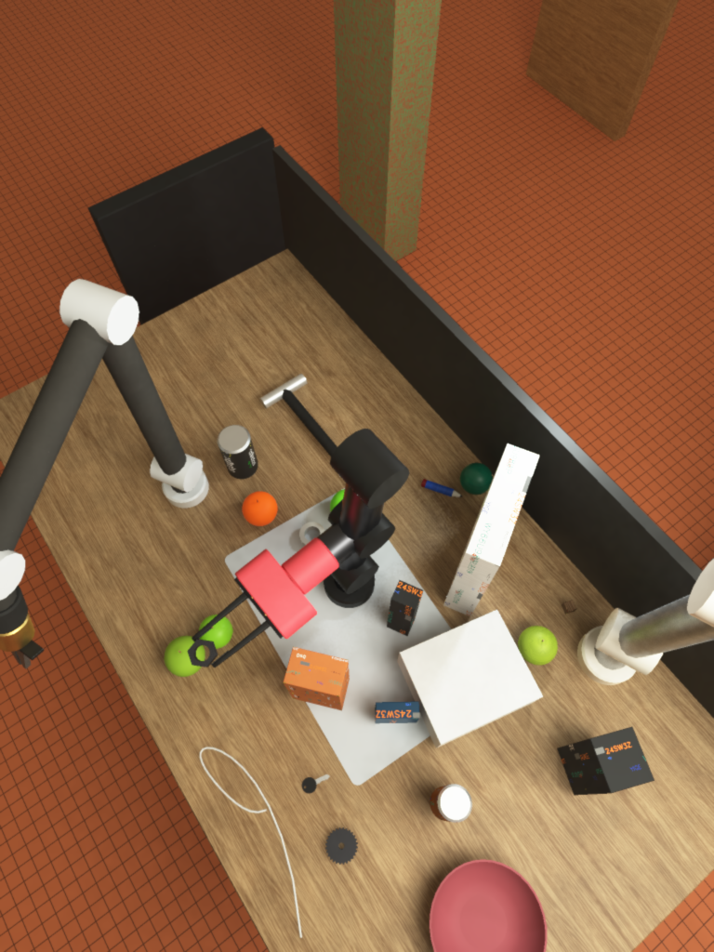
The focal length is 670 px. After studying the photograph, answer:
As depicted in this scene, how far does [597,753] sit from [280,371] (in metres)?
1.003

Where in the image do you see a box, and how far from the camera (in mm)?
[492, 530], 1036 mm

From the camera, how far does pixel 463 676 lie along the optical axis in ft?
3.774

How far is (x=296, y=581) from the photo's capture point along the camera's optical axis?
1.026 m

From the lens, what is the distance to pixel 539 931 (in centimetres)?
102.8

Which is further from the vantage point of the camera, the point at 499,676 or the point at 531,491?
the point at 531,491

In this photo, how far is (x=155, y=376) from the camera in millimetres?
1529

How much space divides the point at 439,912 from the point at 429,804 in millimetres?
153

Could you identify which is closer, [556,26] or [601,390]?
[601,390]

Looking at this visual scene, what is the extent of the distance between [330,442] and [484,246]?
5.948 feet

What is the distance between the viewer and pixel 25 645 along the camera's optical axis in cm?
99.0

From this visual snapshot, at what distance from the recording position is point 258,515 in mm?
1314

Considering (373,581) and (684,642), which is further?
(373,581)

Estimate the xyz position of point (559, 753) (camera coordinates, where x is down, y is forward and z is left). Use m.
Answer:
(0.487, 1.170, -0.355)

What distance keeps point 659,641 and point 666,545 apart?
0.172m

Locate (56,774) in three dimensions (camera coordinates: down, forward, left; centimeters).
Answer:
(87.5, 195.2, 88.0)

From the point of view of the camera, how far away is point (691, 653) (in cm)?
114.2

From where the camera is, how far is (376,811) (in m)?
1.134
